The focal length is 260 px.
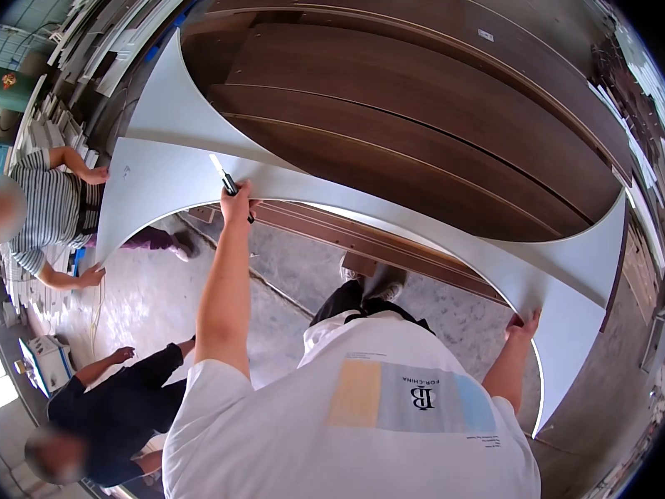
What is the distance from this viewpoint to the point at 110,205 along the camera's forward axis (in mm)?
658

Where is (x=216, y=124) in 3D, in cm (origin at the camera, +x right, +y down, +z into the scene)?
(-31.5, -34.9, 59.5)

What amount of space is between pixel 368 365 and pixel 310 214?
44.9 cm

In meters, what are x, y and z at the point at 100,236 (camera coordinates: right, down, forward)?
(-0.890, -0.054, 0.681)

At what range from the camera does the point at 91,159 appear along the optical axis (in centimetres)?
128.7

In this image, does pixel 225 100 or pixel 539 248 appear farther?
pixel 225 100

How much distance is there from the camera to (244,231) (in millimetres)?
536

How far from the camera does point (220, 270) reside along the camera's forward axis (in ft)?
1.480

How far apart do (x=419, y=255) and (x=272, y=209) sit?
410 mm

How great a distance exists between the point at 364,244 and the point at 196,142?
1.822 ft

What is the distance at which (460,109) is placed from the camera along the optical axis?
1.722ft

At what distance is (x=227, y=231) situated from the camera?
509 mm

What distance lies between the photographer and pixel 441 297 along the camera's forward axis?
148.2 cm

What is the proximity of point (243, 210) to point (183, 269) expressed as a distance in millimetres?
1296

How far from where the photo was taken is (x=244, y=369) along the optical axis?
0.345m

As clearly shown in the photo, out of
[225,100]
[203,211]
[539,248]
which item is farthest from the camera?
[203,211]

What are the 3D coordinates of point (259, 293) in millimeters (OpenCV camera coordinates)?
(-444, 271, 1500)

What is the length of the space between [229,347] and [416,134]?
0.606 m

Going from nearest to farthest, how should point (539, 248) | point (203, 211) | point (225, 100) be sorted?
point (539, 248), point (225, 100), point (203, 211)

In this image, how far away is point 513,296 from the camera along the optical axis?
56.7cm

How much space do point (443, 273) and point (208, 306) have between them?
23.19 inches
